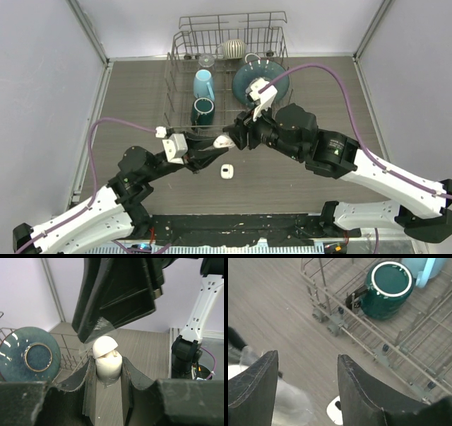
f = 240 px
Lateral shift needed to align the end effector with the held case at column 292, row 402, in inches?
=> Left by 0.4 inches
